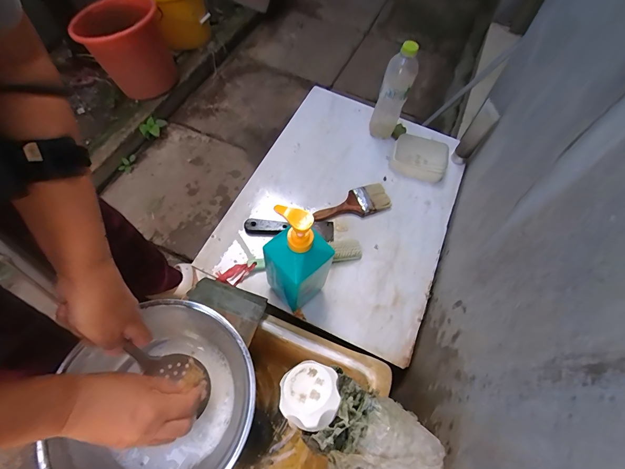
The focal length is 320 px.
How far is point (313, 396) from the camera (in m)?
0.22
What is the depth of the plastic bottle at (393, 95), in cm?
72.9
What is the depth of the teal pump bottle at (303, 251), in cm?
50.2
